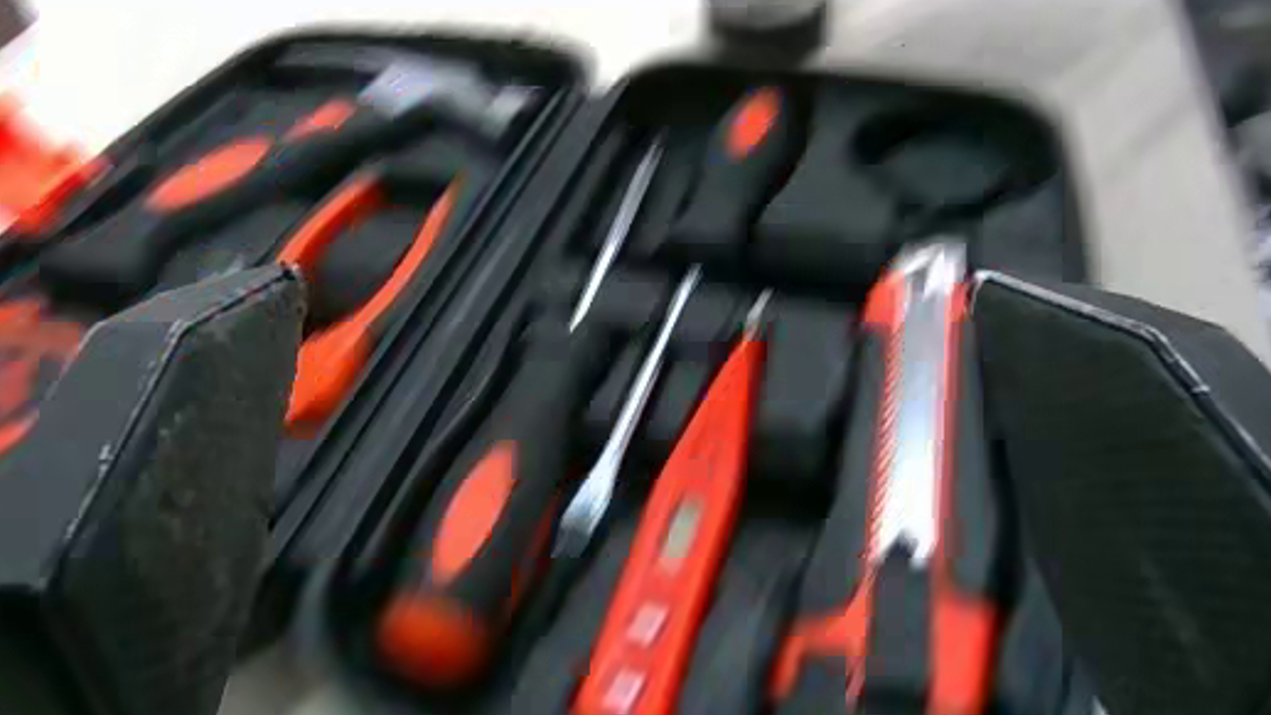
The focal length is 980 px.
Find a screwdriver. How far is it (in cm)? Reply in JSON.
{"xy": [625, 706], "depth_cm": 16.4}
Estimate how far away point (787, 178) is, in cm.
26.5
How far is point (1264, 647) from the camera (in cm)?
6.1
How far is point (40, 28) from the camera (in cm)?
41.7
